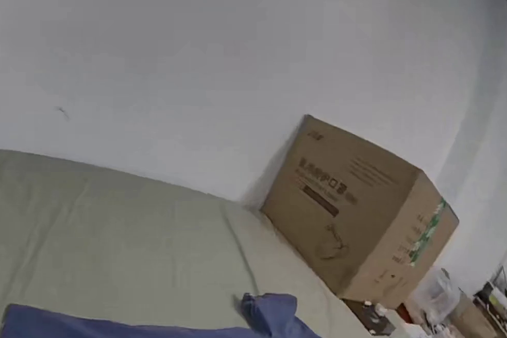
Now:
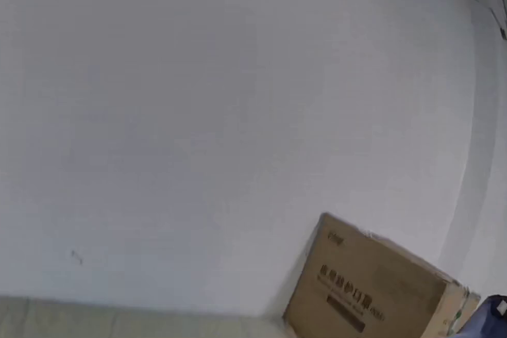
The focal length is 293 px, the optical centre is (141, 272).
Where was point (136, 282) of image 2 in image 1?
[118, 146]
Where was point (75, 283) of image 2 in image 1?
[59, 141]
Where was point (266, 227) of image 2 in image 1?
[249, 115]
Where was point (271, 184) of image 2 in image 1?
[258, 75]
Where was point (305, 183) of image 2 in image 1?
[291, 83]
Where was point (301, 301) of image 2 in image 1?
[279, 193]
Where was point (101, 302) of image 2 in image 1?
[81, 164]
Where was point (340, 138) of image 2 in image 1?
[330, 53]
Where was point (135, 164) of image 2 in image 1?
[131, 33]
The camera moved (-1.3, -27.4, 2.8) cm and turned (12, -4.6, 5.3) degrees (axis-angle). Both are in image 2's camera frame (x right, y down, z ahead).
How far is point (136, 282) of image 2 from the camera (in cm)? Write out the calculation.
Same point in image 1: (118, 146)
Lens distortion: too large to triangulate
Depth by eye ≈ 106.9 cm
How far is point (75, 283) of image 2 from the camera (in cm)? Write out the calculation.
Same point in image 1: (59, 141)
Lens distortion: too large to triangulate
Depth by eye ≈ 103.0 cm
